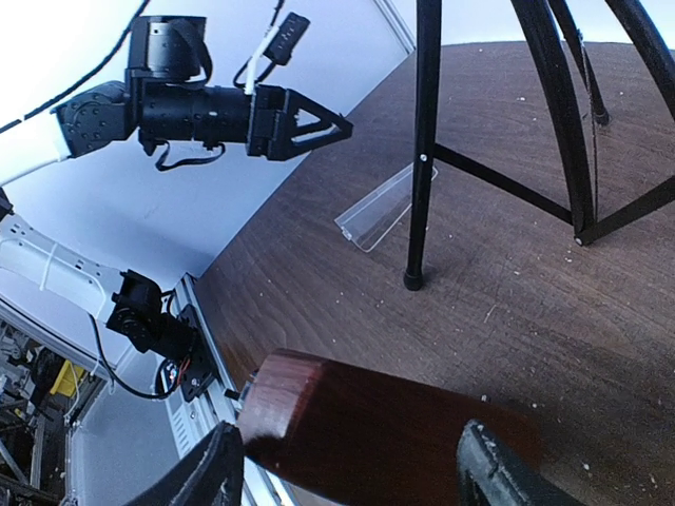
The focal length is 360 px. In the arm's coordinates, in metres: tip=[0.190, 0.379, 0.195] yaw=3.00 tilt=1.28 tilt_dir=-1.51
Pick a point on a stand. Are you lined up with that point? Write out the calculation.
Stand: pixel (535, 15)
Spot straight below the gripper: (356, 445)
Offset right in the picture ≈ 0.130 m
Offset up in the picture ≈ 0.148 m
Picture right, in the arm's axes = (cos(yaw), sin(yaw)) = (cos(3.00), sin(3.00)) = (-0.990, 0.141)
Picture up, in the arm's axes = (-sin(yaw), cos(yaw)) = (-0.141, -0.990)
Move = offset right × picture right + offset up × picture up = 0.130 × (-0.990, 0.141) + 0.148 × (-0.141, -0.990) = (-0.150, -0.128) m
New position = tip + move = (0.190, 0.379) + (-0.150, -0.128) = (0.040, 0.251) m
Distance to move = √((-0.150)² + (-0.128)²) = 0.197 m
Lined up (within 0.02 m)? 0.197 ≥ 0.02, so no
